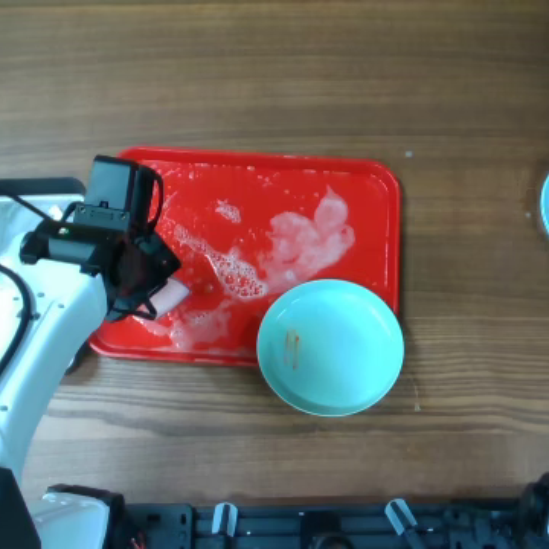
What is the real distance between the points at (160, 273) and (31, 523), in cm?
33.9
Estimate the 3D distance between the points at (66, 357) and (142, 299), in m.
0.225
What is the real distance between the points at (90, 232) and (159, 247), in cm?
17.7
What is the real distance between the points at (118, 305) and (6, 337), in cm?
25.7
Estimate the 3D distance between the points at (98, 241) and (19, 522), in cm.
22.5
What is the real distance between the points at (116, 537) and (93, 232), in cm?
32.1
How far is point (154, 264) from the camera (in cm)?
74.0
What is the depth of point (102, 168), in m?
0.629
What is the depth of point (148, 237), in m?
0.749
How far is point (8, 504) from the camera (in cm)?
41.1
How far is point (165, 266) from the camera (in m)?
0.748
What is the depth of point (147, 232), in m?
0.749
